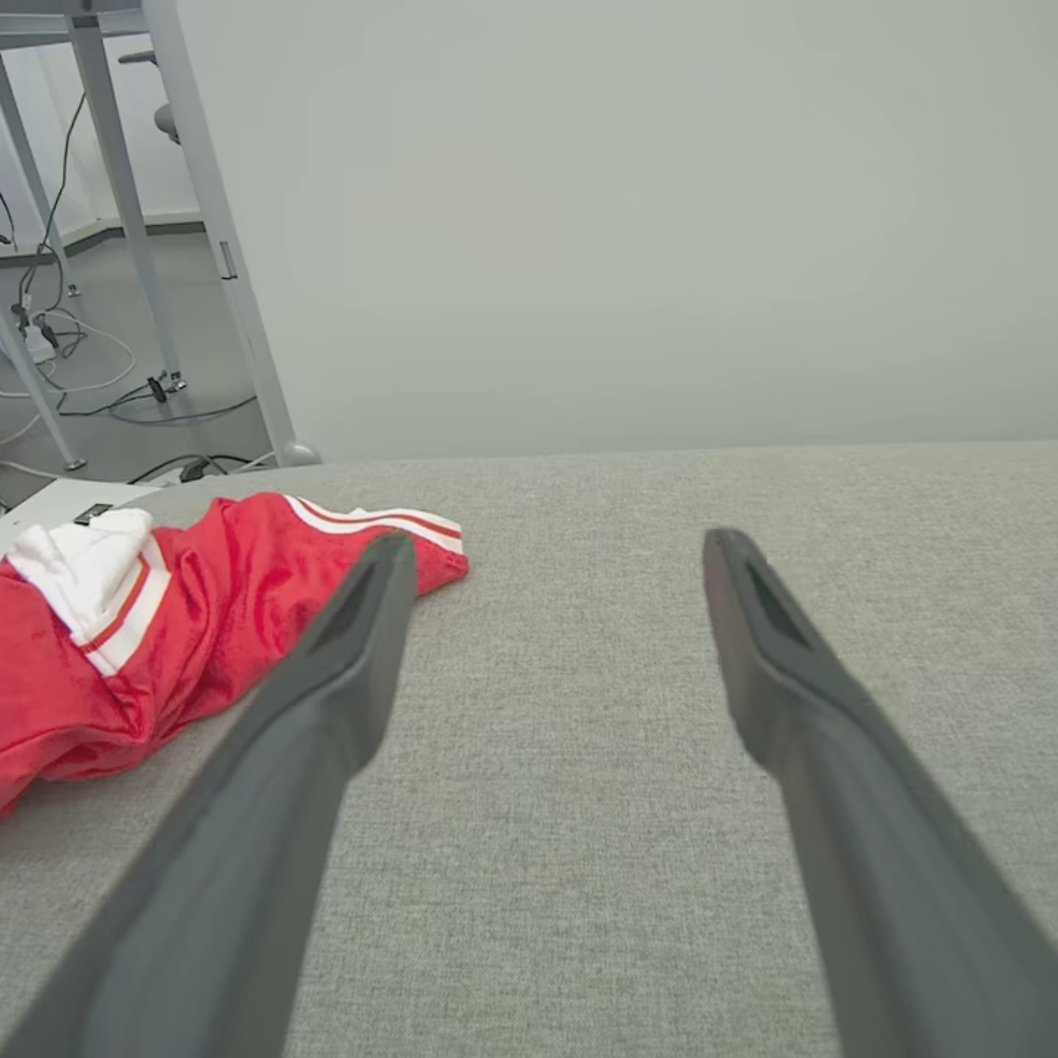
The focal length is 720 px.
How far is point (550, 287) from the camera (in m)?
0.647
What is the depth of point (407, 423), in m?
0.747
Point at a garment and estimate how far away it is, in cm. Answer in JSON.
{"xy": [58, 666], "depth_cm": 24.1}
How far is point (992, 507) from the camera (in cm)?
38.3
